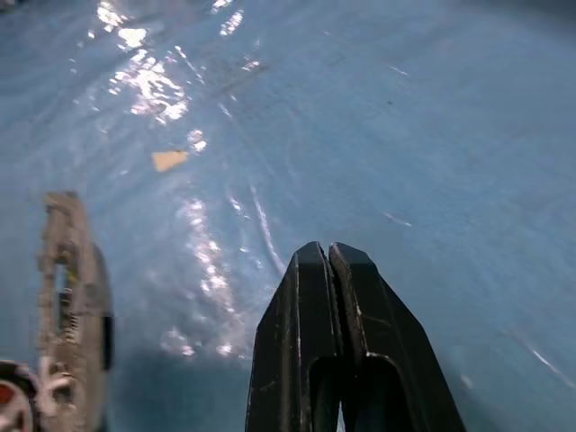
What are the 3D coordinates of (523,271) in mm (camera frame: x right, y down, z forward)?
(100, 22, 147)

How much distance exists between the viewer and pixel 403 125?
21.7 centimetres

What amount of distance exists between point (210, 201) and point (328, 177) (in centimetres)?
7.6

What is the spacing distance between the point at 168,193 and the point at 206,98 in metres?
0.10

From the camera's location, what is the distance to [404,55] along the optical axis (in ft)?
0.85

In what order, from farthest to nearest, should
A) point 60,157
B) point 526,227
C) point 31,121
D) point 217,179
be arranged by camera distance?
point 31,121 > point 60,157 > point 217,179 > point 526,227

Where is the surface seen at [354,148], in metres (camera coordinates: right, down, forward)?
(0.043, -0.043, 0.217)

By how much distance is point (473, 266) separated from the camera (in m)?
0.15

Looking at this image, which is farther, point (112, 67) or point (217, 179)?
point (112, 67)

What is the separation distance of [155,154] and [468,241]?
223mm

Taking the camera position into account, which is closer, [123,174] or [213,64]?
[123,174]

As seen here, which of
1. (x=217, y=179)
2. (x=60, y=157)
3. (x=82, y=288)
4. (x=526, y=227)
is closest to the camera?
(x=82, y=288)

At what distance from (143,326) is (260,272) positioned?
0.07 metres

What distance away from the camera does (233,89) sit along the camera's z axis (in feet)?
0.97

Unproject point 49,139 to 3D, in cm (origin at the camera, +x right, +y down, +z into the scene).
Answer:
(-22.4, -7.6, 33.4)

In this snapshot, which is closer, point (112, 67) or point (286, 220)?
point (286, 220)

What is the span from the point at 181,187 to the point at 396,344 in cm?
20.4

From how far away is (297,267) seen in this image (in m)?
0.08

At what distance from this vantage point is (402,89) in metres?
0.24

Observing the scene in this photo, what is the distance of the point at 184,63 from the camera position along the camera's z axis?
0.35 m

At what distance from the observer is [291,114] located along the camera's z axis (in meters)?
0.25

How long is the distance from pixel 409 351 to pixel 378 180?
0.476 feet

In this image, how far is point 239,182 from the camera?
227 millimetres
